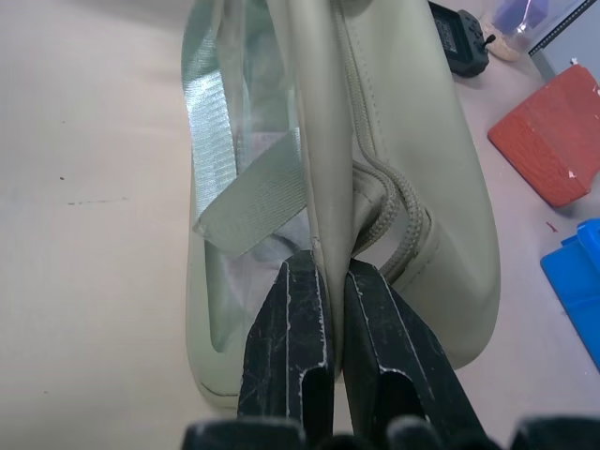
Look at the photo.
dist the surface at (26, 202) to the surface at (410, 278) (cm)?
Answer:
The estimated distance from the surface at (410, 278) to the surface at (26, 202) is 20.4 cm.
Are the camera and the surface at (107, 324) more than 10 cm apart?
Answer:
Yes
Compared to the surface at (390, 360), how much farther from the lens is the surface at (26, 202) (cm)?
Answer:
The offset in depth of the surface at (26, 202) relative to the surface at (390, 360) is 13.7 cm.
